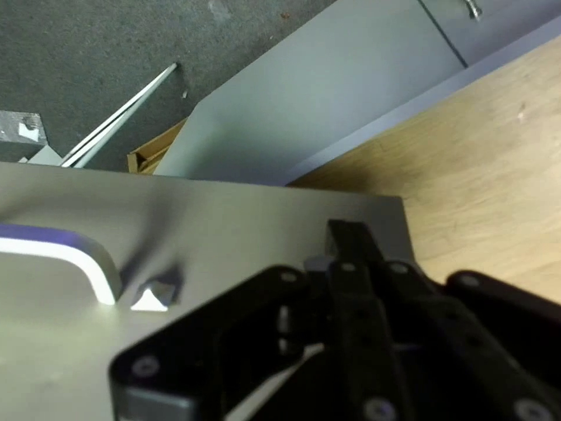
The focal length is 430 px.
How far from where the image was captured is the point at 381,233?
200 mm

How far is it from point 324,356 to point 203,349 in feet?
0.09

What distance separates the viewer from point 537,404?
0.233ft

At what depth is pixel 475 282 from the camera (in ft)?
0.40

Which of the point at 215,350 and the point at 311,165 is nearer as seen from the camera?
the point at 215,350

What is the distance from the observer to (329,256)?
0.15m

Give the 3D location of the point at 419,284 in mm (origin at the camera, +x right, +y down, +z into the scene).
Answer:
(38, 21, 121)

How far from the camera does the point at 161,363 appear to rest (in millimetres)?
86

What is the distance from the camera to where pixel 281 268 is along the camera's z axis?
0.12m

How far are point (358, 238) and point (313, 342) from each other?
4.3cm

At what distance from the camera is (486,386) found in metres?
0.07

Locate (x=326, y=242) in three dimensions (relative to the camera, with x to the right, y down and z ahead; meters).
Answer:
(0.017, 0.012, 0.160)

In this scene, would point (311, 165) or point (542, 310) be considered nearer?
point (542, 310)

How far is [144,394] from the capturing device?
0.08 m

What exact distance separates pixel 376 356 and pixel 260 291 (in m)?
0.04

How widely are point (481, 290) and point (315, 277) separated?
0.149ft
